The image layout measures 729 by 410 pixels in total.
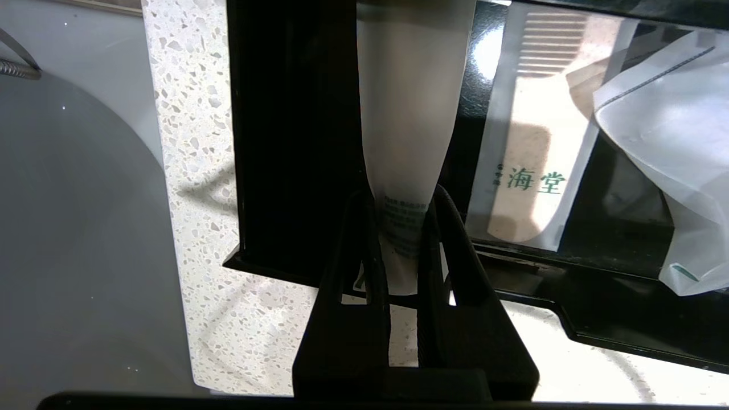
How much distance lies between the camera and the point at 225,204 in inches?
7.73

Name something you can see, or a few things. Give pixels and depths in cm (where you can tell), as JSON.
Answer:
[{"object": "packaged comb", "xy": [529, 171], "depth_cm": 14.0}, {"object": "white bag", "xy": [667, 143], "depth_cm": 10.8}, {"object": "frosted toiletry sleeve", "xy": [410, 114]}]

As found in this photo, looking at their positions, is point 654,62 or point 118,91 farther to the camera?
point 118,91

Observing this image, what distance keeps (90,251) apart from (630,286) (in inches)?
48.20

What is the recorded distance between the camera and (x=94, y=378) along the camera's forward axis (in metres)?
1.302

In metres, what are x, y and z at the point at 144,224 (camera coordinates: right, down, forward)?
(-0.572, 0.046, 0.957)

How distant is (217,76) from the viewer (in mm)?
164

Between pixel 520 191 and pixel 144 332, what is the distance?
1343 millimetres

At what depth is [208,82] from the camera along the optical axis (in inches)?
6.53

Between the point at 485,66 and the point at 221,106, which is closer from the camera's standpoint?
the point at 485,66

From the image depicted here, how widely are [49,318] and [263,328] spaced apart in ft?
4.393

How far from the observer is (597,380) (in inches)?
8.25

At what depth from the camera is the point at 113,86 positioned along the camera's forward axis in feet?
1.416

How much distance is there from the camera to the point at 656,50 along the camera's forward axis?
0.111m

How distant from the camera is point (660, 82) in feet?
0.349

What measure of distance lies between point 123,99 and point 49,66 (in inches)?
3.77

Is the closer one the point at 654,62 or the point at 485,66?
the point at 654,62

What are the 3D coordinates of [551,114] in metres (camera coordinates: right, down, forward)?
(0.066, -0.032, 0.129)
